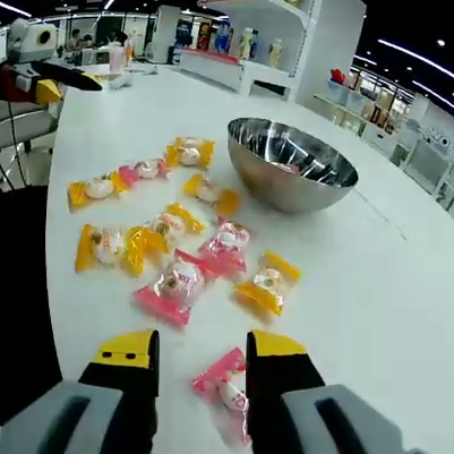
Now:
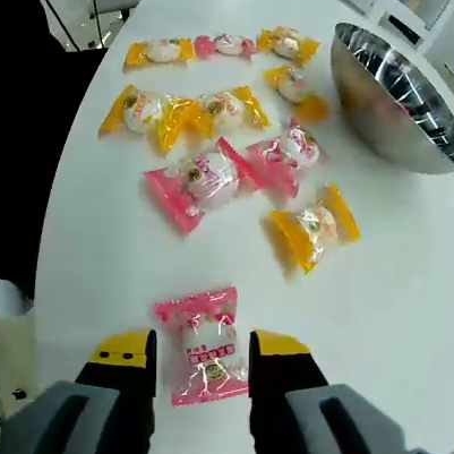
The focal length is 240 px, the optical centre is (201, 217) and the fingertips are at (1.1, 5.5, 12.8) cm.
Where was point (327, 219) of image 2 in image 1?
[275, 274]
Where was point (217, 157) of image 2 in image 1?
[181, 265]
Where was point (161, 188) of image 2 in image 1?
[151, 301]
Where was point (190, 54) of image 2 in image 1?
[122, 186]
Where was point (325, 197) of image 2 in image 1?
[265, 262]
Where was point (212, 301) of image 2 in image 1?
[228, 361]
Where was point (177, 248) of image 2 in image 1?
[182, 339]
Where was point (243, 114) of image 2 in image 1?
[184, 226]
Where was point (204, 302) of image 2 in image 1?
[224, 364]
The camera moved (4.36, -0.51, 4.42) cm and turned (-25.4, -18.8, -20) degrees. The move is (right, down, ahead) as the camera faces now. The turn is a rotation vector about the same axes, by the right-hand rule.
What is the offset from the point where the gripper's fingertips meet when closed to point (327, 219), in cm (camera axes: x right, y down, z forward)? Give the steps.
Same point in image 1: (275, 274)
Lens distortion: too large to triangulate
Depth by eye ≈ 15.7 cm
Right of the camera ≈ 9.1 cm
Down from the camera ≈ 0.1 cm
Offset = (right, down, depth) - fingertips = (9.1, 0.1, 15.7) - (1.1, 5.5, 12.8) = (8.0, -5.4, 2.9) cm
If I closed now, would that point be between the fingertips? no
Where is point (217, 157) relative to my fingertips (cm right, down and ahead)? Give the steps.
Same point in image 1: (181, 265)
Lens distortion: small
Corrected for the turn = (181, 265) rotated by (25.4, 18.8, 20) degrees = (264, 162)
Shift in x = 264 - 217 = 47 px
Pixels from centre = 264 - 201 = 63 px
Depth = (focal length · move right - pixels from centre · move ahead) / shift = (240 · 4.36 - 63 · 4.42) / 47 = (1046.4 - 278.46) / 47 = 767.94 / 47 = 16.3 cm
Right of the camera = (x - centre x) · depth / focal length = (217 - 201) · 16.3 / 240 = 1.1 cm
Down from the camera = (y - centre y) · depth / focal length = (157 - 217) · 16.3 / 240 = -4.1 cm
Offset = (right, down, depth) - fingertips = (1.1, -4.1, 16.3) - (1.1, 5.5, 12.8) = (0.0, -9.6, 3.5) cm
If I closed now, would that point be between the fingertips? no
